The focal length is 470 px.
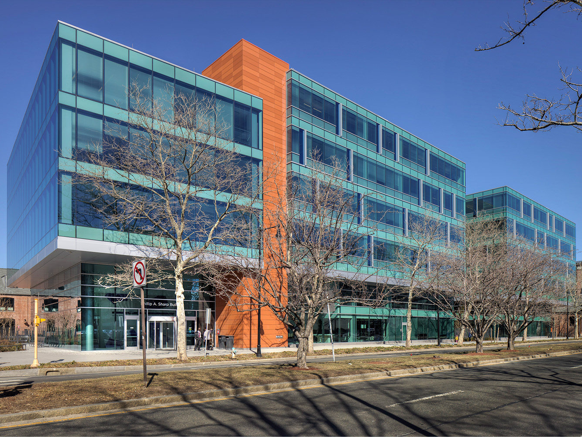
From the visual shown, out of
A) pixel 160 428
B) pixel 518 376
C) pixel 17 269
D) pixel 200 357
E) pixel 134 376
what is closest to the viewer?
pixel 160 428

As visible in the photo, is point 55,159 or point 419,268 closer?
point 55,159

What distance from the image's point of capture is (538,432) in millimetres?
7639

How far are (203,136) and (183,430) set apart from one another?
69.4ft

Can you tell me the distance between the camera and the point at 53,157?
27.2 meters

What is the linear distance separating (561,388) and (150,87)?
26.9 meters

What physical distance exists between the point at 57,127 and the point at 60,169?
7.73ft

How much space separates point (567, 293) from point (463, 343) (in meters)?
24.3

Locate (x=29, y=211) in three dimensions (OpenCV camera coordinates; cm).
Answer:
(-1945, -51, 3527)

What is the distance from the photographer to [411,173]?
168 ft

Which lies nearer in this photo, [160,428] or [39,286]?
[160,428]

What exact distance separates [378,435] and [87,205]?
23471 mm

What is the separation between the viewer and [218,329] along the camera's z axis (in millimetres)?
35733

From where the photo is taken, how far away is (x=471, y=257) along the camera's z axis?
2877cm

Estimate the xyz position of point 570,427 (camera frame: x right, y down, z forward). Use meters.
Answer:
(4.77, 3.56, 8.06)

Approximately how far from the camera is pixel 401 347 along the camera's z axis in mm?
37604

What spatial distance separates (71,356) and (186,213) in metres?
10.3

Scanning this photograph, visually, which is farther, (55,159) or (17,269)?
(17,269)

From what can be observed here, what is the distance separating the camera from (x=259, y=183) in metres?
28.2

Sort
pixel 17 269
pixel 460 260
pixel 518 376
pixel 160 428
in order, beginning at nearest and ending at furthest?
pixel 160 428 < pixel 518 376 < pixel 460 260 < pixel 17 269

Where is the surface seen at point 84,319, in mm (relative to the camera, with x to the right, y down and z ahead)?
(-13102, 6399, 29970)

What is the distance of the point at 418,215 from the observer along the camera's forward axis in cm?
5087

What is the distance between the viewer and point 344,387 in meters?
12.5
